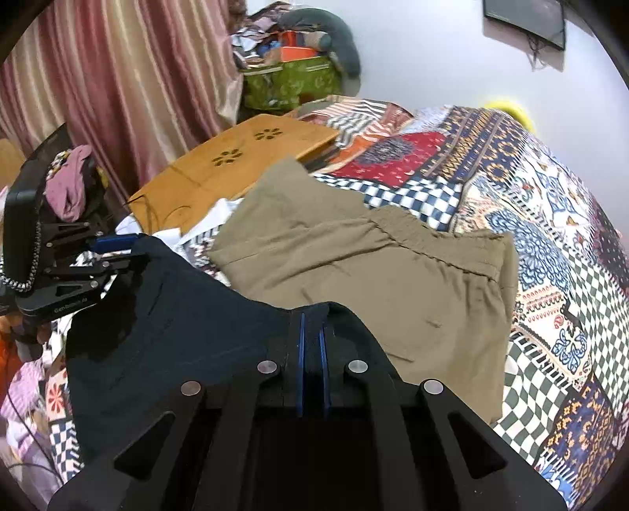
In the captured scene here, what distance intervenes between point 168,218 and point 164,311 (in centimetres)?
33.4

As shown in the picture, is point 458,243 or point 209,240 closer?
point 458,243

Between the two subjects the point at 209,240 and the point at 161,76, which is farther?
the point at 161,76

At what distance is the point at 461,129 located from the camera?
0.354 metres

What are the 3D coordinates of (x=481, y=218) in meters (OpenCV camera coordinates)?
(0.204, -0.050, 0.229)

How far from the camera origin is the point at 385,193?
321 millimetres

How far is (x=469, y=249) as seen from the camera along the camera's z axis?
7.61 inches

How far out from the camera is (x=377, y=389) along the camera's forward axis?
0.209 feet

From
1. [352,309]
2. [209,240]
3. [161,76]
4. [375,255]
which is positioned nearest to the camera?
[352,309]

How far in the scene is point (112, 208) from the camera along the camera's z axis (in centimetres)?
107.9

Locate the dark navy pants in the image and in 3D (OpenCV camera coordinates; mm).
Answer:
(177, 326), at (-104, 52, 169)

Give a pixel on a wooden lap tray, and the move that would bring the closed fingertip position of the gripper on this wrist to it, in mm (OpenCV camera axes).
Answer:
[236,165], offset (-165, -256, 383)

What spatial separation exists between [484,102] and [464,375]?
1.308 meters

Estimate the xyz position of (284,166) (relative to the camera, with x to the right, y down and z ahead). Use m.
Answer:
(-0.031, -0.127, 0.309)

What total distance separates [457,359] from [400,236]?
142mm

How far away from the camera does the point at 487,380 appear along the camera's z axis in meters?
0.120

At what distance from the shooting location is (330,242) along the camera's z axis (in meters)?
0.249

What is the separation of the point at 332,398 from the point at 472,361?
0.135 meters

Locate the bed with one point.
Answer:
(550, 275)

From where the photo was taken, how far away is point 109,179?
999mm
